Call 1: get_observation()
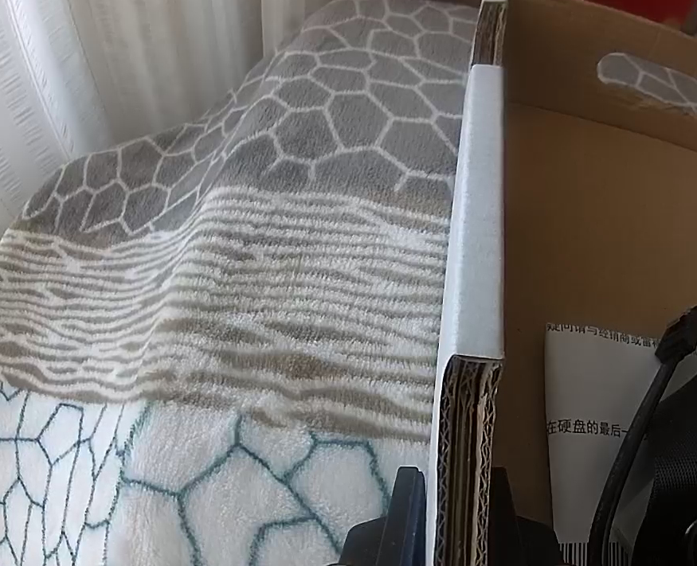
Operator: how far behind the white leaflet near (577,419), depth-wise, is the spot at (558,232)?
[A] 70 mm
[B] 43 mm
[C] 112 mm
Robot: B
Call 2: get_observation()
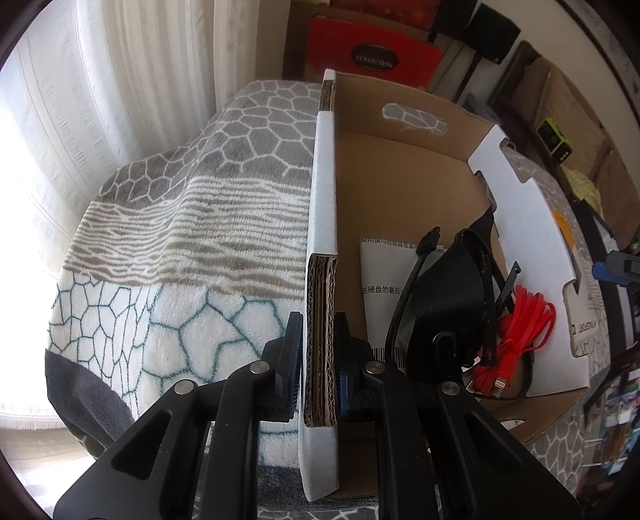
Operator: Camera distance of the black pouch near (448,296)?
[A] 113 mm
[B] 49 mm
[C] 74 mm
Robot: A
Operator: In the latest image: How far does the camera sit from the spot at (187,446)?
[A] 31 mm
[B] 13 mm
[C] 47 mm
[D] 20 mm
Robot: C
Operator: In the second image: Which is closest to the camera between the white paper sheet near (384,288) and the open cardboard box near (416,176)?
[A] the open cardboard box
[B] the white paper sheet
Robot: B
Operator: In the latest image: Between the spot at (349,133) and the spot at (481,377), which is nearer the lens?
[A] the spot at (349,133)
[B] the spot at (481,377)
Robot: B
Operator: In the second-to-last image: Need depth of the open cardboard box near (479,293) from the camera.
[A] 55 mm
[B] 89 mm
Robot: B
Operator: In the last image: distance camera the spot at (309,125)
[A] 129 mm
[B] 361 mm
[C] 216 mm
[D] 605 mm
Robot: C
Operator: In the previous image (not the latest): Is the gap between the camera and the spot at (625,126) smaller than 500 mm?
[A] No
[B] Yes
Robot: B
